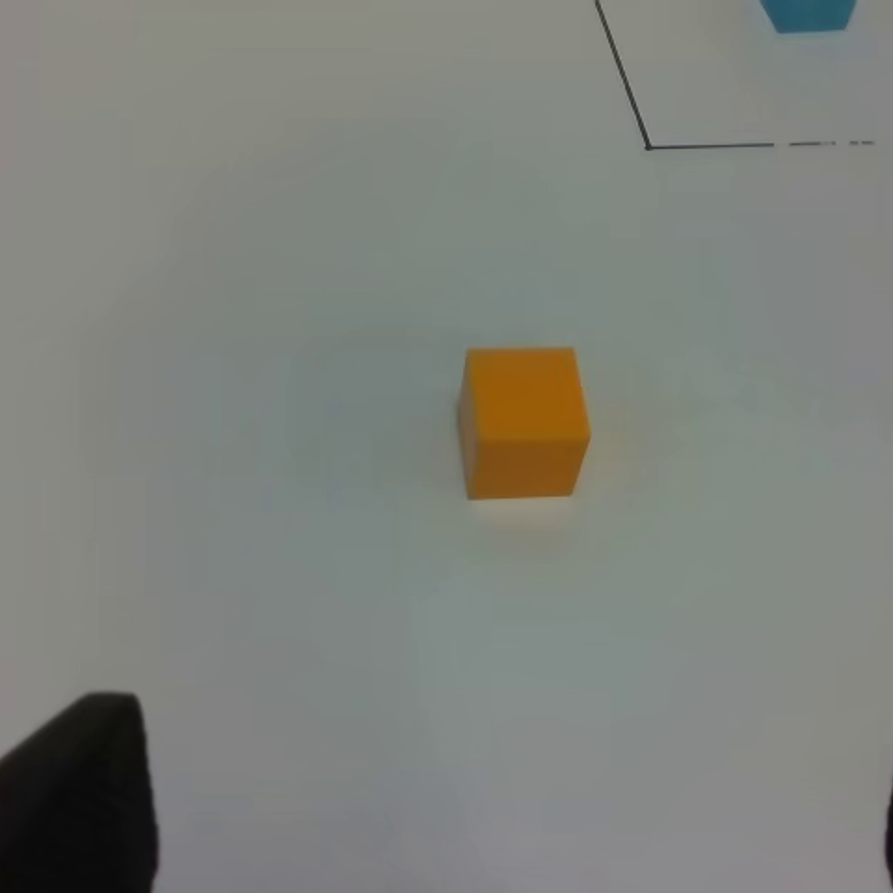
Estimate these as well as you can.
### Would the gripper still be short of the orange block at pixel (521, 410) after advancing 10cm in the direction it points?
yes

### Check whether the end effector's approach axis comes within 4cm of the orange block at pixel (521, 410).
no

